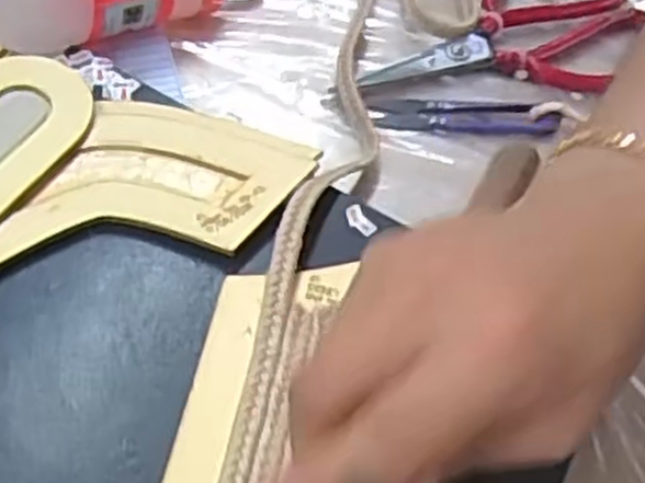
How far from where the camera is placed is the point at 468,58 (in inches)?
19.16

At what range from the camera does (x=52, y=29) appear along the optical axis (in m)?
0.43

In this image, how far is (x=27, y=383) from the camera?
1.130 ft

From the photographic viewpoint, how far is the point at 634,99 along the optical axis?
0.31 meters

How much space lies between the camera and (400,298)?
0.23m

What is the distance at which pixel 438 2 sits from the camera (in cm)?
51.1

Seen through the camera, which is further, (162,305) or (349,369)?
(162,305)

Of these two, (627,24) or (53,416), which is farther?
(627,24)

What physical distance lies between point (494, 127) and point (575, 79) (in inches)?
2.36

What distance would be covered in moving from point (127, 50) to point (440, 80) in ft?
0.56

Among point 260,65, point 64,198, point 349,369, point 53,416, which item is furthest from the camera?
point 260,65

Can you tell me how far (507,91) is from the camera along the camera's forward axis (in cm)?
48.1

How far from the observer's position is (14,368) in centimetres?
34.7

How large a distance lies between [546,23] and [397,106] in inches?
4.58

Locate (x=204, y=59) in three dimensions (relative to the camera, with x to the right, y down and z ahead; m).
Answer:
(-0.065, -0.101, 0.476)

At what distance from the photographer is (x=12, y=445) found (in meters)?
0.33

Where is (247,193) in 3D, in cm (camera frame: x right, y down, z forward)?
(-3.4, -2.2, 38.7)

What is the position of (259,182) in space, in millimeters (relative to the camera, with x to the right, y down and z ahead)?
(-29, -27, 391)

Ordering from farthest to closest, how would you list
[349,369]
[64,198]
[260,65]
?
1. [260,65]
2. [64,198]
3. [349,369]

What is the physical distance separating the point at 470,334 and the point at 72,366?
0.19m

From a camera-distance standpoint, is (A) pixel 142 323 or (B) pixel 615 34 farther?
(B) pixel 615 34

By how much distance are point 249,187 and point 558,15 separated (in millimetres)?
237

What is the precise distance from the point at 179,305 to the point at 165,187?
5.5 centimetres
